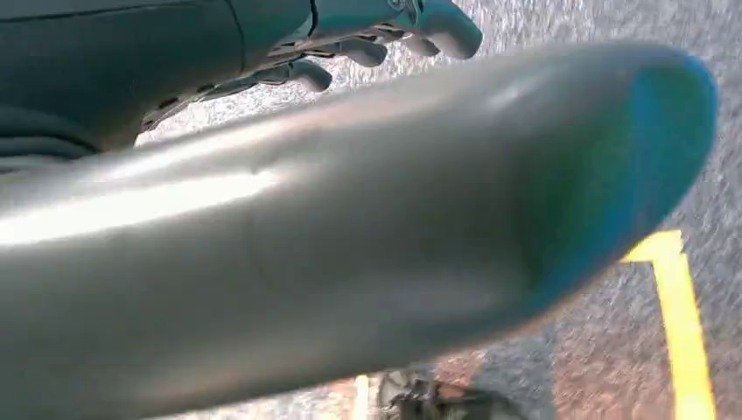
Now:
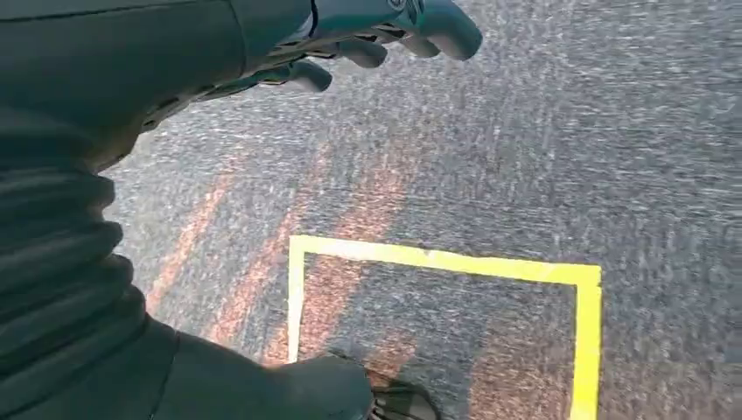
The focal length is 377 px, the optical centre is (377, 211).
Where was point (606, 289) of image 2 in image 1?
[691, 257]
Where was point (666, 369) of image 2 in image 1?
out of view
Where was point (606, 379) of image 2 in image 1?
[714, 360]
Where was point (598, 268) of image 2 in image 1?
[678, 233]
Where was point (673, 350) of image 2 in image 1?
out of view
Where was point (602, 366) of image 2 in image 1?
[704, 346]
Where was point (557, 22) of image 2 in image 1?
out of view
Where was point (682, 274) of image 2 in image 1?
out of view
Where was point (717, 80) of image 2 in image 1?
out of view
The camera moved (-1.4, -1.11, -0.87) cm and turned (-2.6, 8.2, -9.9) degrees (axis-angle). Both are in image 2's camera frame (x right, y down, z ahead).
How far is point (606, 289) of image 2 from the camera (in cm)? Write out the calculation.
Match in image 1: (691, 257)
Lens distortion: small
Without the rotation = (691, 257) rotated by (2.6, -8.2, 9.9) degrees = (598, 280)
Disparity in y = 280 - 289 = -9 px, too small to triangulate
Estimated depth ≈ 40.6 cm
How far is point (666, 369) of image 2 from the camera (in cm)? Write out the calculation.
Match in image 1: out of view, so can't triangulate
Estimated depth ≈ 37.5 cm
